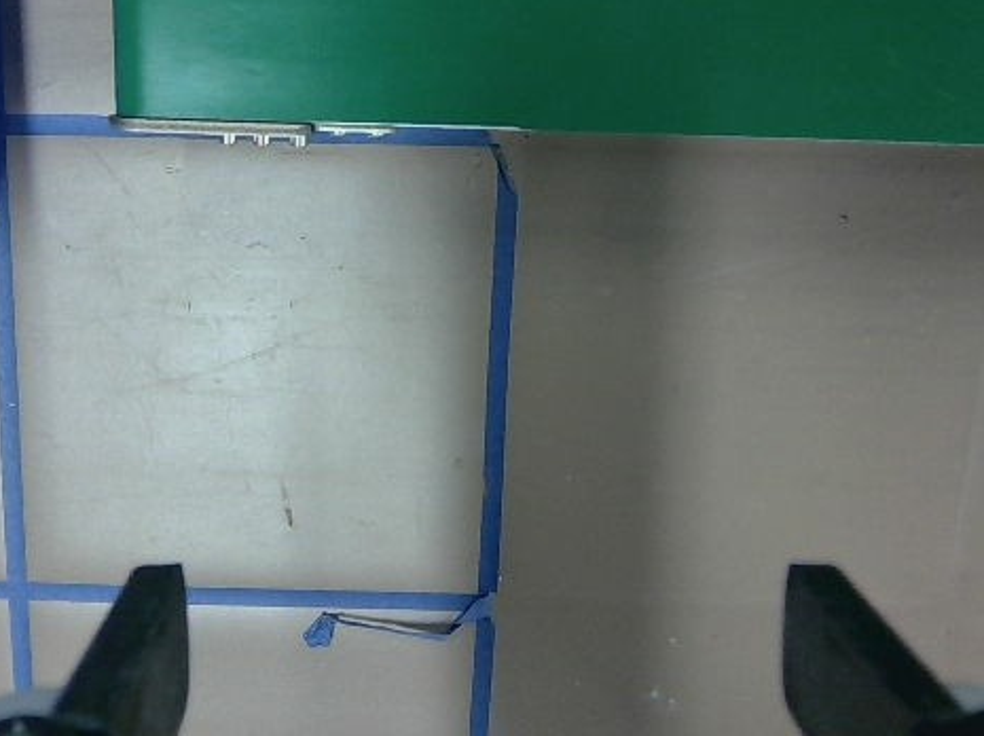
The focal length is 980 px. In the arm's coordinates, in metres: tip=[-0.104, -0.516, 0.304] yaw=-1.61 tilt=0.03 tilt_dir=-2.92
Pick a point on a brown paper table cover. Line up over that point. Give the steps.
Brown paper table cover: at (265, 358)
Where the gripper would land: (444, 260)
Offset right in the image ~ -0.088 m
Offset up in the image ~ -0.046 m
Image right, in the arm's axes = (cos(yaw), sin(yaw)) = (cos(-1.61), sin(-1.61)) = (-0.039, -0.999)
Image up, in the arm's axes = (-sin(yaw), cos(yaw)) = (0.999, -0.039)
Move = offset right * image right + offset up * image up = -0.088 * (-0.039, -0.999) + (-0.046) * (0.999, -0.039) = (-0.043, 0.090) m
Goal = tip + move = (-0.104, -0.516) + (-0.043, 0.090) = (-0.147, -0.426) m
Distance to move = sqrt((-0.043)**2 + 0.090**2) = 0.100 m
Lined up before moving (within 0.02 m)? 0.100 >= 0.02, so no
